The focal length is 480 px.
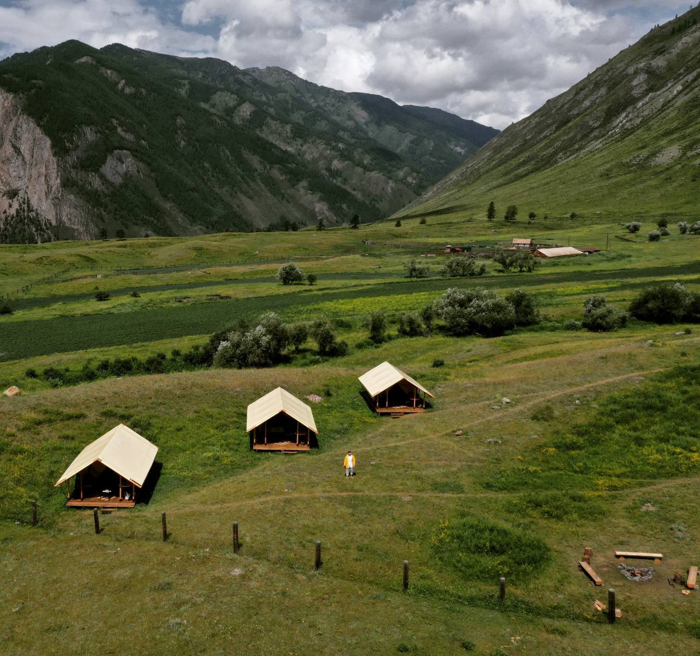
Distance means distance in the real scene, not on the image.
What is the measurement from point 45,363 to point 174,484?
141 feet

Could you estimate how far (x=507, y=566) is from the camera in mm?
24781

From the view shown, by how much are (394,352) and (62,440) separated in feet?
146

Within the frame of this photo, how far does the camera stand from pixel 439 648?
19641 mm

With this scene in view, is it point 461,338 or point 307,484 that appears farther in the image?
point 461,338

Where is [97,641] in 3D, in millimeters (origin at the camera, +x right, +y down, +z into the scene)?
(-10466, 12967, 19719)

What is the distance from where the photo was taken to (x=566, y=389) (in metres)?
46.5

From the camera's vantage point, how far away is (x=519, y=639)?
20.2 metres

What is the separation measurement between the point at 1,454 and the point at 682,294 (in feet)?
294

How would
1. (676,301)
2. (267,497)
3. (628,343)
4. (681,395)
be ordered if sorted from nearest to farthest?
(267,497) < (681,395) < (628,343) < (676,301)

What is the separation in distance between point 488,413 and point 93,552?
33.3 m

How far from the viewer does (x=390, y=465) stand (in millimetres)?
37406

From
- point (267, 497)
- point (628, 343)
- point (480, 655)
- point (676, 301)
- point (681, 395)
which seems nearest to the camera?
point (480, 655)

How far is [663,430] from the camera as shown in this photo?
36.9 metres

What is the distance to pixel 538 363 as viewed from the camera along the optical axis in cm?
5666

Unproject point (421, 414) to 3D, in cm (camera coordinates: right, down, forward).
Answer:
(731, 878, 4844)

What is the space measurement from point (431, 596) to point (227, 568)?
412 inches

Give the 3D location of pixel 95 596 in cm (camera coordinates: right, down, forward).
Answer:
(-1202, 1271, 2255)

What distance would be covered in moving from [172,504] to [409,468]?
1724cm

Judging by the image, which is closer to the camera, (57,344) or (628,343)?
(628,343)

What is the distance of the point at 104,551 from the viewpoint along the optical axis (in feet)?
86.9

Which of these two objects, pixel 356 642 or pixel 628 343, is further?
pixel 628 343

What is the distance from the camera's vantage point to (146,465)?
113 feet
